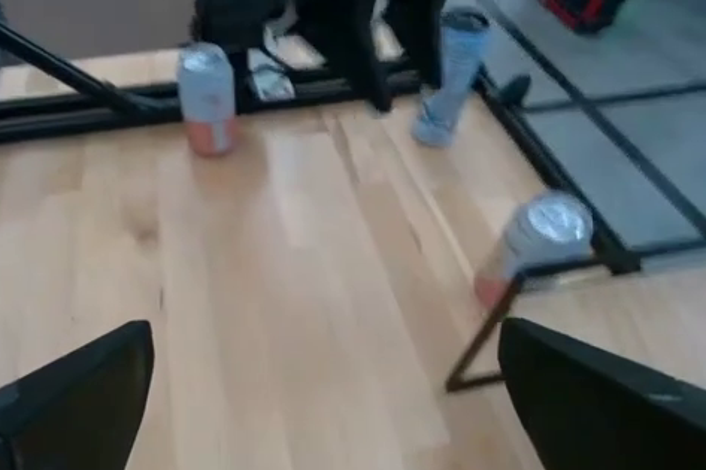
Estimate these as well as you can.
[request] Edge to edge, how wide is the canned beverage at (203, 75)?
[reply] 0.066 metres.
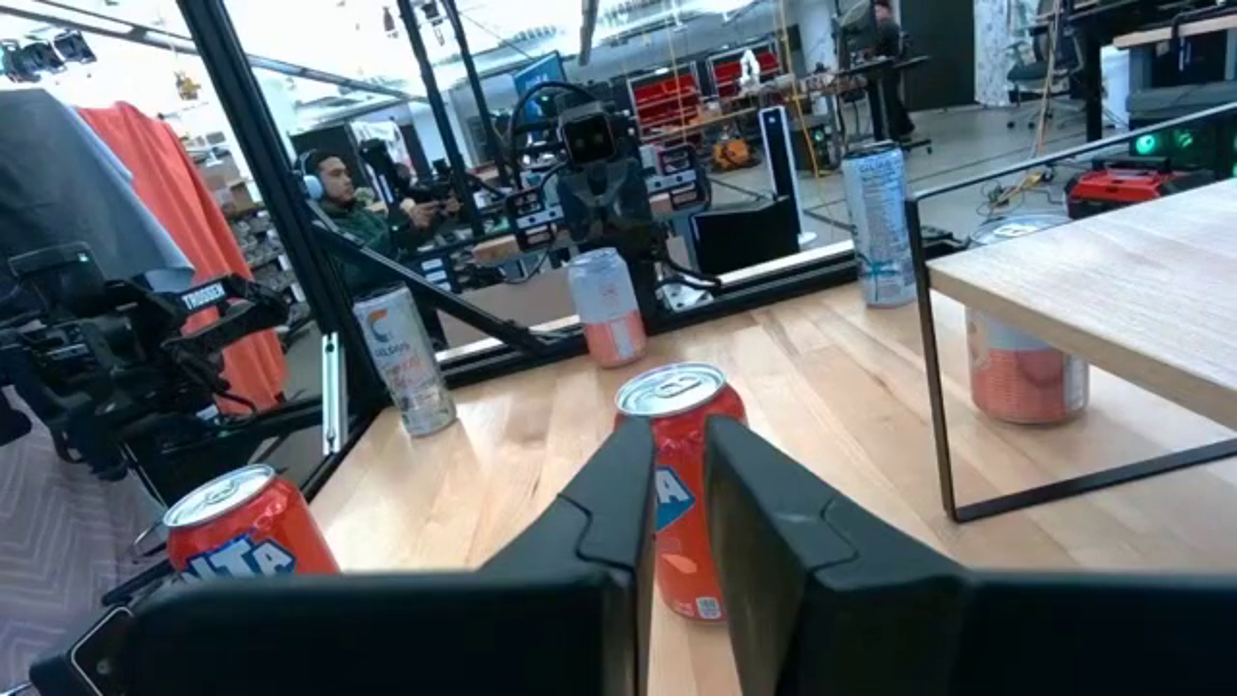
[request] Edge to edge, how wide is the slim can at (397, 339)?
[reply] 0.055 metres.
